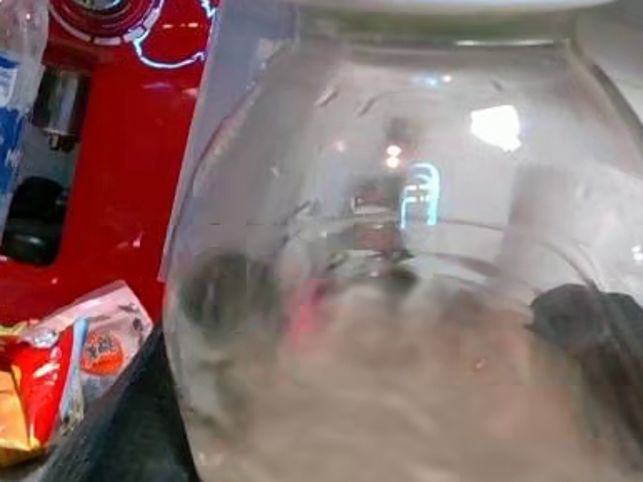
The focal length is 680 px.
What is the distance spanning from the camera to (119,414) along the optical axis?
64 mm

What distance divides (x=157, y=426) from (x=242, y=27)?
0.41 metres

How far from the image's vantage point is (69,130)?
0.50 meters

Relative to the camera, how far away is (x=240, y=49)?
0.44 metres

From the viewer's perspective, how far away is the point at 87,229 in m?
0.44

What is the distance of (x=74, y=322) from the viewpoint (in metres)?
0.31

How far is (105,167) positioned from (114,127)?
2.6 centimetres

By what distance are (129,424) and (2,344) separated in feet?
0.80

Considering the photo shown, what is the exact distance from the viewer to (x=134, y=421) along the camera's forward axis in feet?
0.21

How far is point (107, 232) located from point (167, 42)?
127 millimetres

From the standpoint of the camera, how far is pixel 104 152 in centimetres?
43.4

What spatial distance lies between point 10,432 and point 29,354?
39 mm

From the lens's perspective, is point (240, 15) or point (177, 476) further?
point (240, 15)

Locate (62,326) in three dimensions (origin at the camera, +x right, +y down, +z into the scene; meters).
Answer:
(-0.116, 0.038, 0.307)

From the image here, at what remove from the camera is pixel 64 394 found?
0.27 m

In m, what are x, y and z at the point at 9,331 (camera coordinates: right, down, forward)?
(-0.133, 0.039, 0.294)

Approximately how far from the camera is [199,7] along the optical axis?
43.1 centimetres

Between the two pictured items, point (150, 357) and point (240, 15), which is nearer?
point (150, 357)

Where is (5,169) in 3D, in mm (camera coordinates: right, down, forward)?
(-81, -18, 176)

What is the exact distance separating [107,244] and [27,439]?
20.5 centimetres
